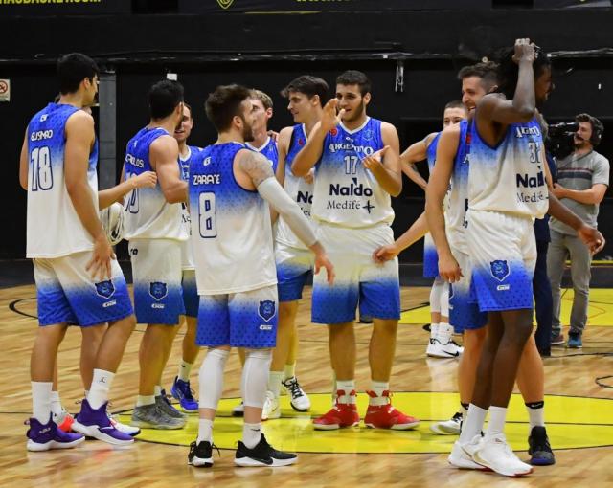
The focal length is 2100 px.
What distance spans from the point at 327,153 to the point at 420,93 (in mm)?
17934

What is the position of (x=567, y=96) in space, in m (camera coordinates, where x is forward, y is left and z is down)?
(28.82, -3.59, -2.03)

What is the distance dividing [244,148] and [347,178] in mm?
1629

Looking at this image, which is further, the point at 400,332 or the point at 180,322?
the point at 400,332

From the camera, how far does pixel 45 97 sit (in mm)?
31082

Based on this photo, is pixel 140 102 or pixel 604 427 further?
pixel 140 102

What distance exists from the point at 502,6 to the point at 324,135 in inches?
725

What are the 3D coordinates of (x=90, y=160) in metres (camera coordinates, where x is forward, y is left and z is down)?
(10.68, 1.10, -0.43)

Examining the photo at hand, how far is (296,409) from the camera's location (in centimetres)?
1246

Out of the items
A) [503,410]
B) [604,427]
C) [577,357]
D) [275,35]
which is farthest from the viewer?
[275,35]

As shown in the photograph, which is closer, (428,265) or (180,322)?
(180,322)

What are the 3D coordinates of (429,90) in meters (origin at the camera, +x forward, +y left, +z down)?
(29.36, -1.72, -2.15)

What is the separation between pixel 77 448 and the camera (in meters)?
10.6

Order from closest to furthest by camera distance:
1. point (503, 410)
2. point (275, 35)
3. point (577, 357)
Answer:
point (503, 410)
point (577, 357)
point (275, 35)

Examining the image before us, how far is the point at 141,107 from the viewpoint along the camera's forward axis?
30.6 metres

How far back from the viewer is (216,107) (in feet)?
33.1

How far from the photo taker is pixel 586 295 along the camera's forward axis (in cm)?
1686

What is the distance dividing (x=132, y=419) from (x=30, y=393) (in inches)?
77.4

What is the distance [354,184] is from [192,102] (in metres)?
19.0

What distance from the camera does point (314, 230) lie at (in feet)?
38.4

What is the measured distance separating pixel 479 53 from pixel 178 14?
443 centimetres

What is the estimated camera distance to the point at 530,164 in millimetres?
9558

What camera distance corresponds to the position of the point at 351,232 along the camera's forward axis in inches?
454
